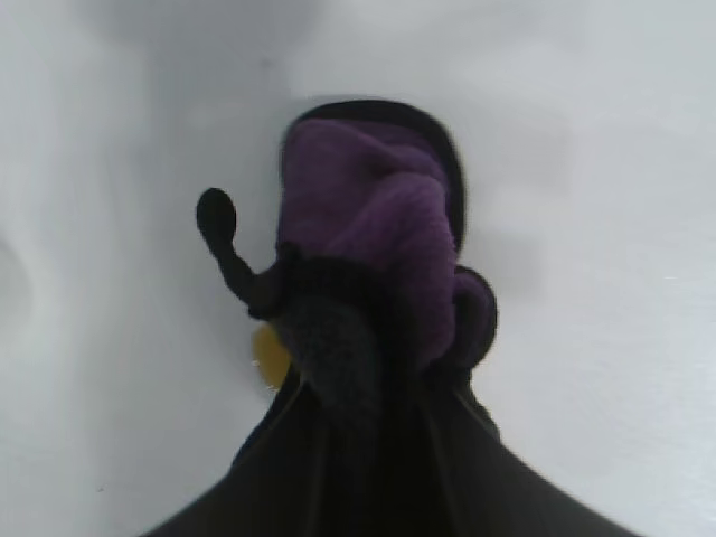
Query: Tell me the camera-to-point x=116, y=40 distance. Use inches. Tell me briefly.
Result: I'd estimate 8.9 inches.
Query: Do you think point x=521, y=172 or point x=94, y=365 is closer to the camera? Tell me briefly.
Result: The closer one is point x=521, y=172.
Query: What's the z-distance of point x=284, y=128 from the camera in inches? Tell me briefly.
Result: I'd say 8.4 inches.
